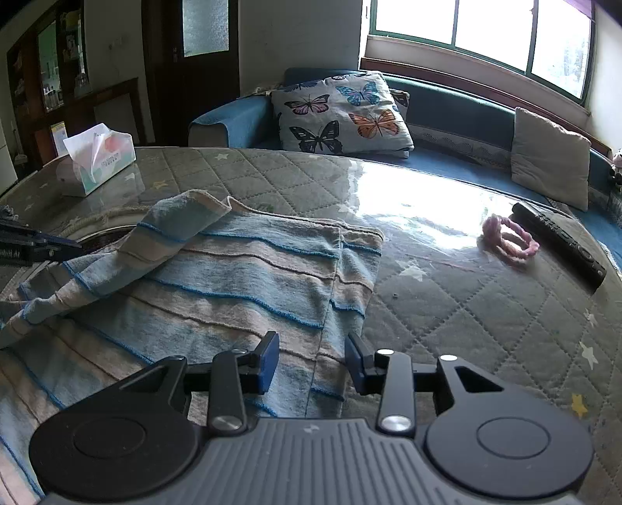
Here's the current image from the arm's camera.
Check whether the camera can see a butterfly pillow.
Yes.
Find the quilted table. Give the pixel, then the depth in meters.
(447, 311), 0.2 m
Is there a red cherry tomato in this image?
No.
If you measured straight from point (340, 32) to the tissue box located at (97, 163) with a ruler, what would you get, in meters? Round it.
1.7 m.
